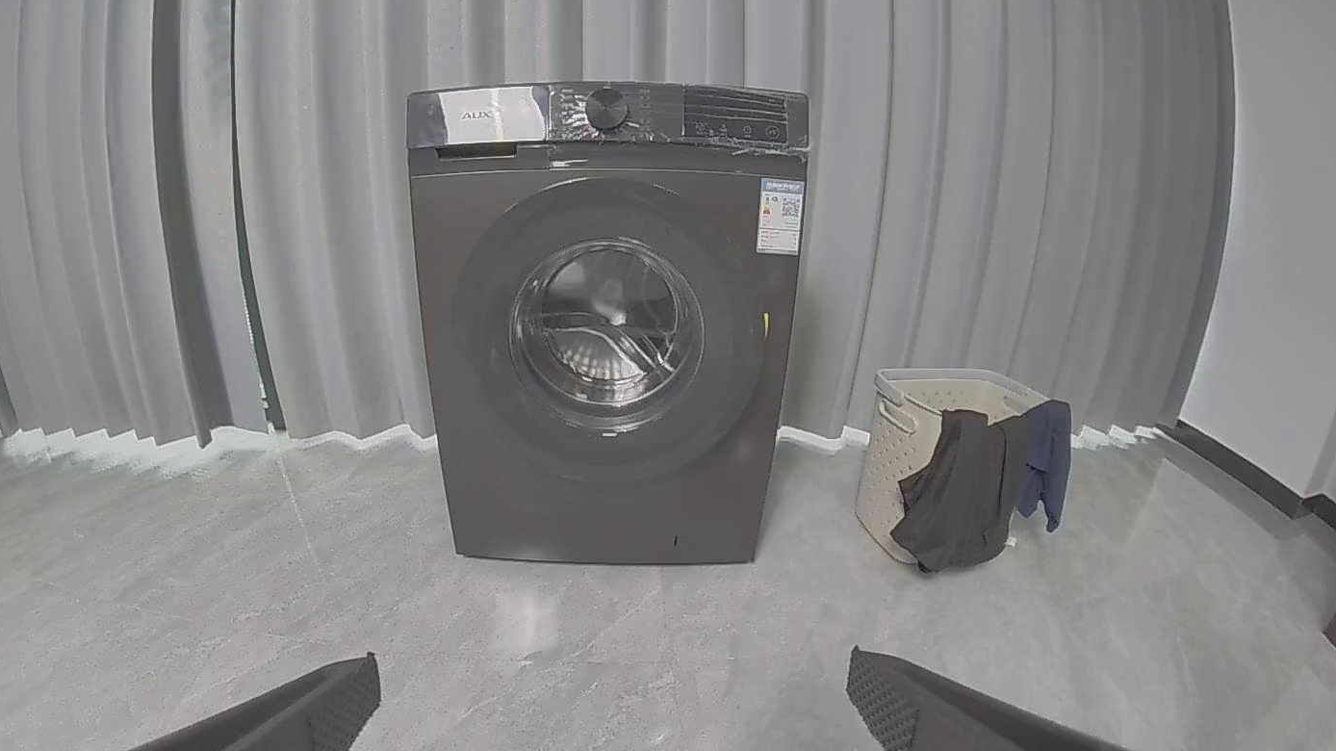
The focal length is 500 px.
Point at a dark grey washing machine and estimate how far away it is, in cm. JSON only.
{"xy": [606, 240], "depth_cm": 68.9}
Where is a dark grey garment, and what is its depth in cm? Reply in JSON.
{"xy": [960, 502], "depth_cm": 76.2}
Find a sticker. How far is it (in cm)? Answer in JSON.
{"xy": [780, 198], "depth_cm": 66.9}
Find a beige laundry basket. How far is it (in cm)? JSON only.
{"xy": [914, 409], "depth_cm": 84.3}
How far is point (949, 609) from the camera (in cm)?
79.4
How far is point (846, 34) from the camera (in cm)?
100.9
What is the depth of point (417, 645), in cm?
75.9
